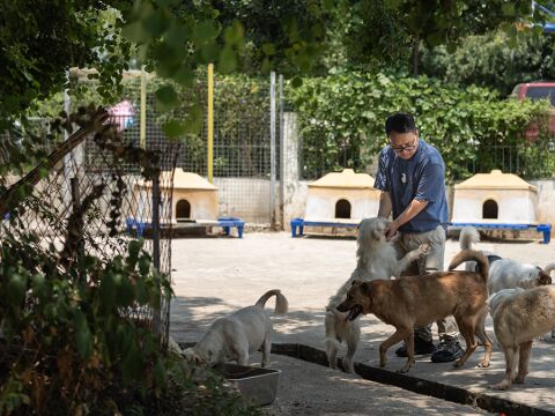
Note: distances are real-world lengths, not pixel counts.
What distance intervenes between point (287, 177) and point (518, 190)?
14.8 ft

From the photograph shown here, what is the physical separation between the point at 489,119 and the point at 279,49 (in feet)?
51.2

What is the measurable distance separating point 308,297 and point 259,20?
16012 mm

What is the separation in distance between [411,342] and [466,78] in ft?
94.8

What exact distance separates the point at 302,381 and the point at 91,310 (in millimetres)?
3601

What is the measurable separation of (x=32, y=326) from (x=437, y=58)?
31.8 m

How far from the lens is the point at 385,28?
25.8 ft

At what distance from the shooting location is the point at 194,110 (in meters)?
3.88

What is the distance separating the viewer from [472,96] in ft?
66.8

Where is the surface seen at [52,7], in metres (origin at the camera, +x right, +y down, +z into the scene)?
(-1.64, -1.46, 7.91)

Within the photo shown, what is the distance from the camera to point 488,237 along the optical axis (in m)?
19.6

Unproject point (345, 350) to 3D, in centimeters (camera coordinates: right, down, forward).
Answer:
(56, 118, 896)

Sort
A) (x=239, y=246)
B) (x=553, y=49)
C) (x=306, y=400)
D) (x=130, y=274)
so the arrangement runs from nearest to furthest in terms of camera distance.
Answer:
(x=130, y=274)
(x=306, y=400)
(x=239, y=246)
(x=553, y=49)

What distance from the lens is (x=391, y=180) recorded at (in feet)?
29.5

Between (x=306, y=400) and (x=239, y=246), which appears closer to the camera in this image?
(x=306, y=400)

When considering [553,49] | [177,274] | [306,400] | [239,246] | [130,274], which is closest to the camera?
[130,274]

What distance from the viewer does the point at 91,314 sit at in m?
4.41

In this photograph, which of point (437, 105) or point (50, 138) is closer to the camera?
point (50, 138)

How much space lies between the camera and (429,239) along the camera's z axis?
346 inches

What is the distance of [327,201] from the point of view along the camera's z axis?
19.6 m

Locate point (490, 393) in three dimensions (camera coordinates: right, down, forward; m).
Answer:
(1.44, 1.25, 7.30)

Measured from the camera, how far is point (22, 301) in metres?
4.47
